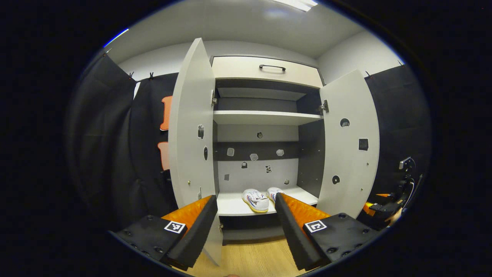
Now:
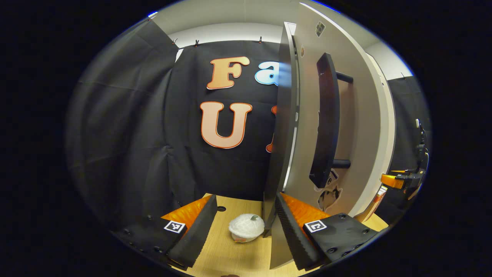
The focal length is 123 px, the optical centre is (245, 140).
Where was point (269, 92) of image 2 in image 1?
hidden
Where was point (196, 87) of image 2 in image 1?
[153, 125]
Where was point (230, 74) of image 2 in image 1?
hidden
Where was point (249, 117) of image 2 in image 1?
hidden
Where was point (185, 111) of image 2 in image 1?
[147, 149]
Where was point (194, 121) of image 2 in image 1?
[155, 157]
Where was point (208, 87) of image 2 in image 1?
[161, 128]
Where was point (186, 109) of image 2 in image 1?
[148, 146]
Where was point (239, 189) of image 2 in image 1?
hidden
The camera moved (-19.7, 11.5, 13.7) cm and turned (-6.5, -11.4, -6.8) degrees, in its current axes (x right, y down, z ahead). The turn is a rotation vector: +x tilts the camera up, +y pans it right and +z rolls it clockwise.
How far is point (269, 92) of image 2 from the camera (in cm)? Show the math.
Same point in image 1: hidden, so can't triangulate
Depth ~ 65.1 cm
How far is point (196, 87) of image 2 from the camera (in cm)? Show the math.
Same point in image 1: (153, 125)
Lens distortion: too large to triangulate
Depth ~ 67.3 cm
